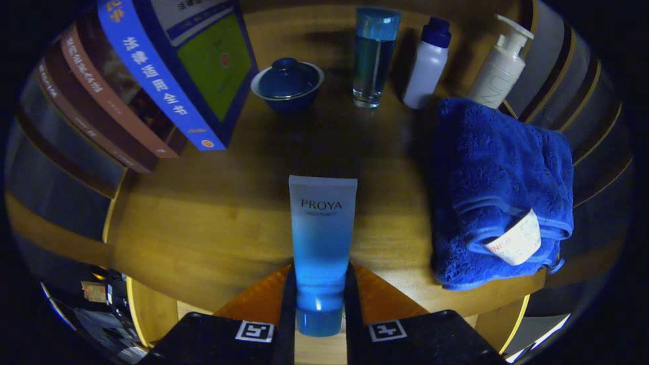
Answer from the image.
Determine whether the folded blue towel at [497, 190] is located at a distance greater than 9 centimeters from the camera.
yes
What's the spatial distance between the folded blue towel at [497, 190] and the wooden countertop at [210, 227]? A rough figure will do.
24 centimeters
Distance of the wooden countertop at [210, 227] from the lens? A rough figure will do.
19 centimeters
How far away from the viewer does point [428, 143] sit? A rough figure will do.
22 centimeters
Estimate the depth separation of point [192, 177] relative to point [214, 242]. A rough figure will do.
3 centimeters
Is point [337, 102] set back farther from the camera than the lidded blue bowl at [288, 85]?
yes
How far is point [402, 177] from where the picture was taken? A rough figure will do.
20 centimeters
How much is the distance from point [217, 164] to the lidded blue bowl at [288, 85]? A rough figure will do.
12 centimeters
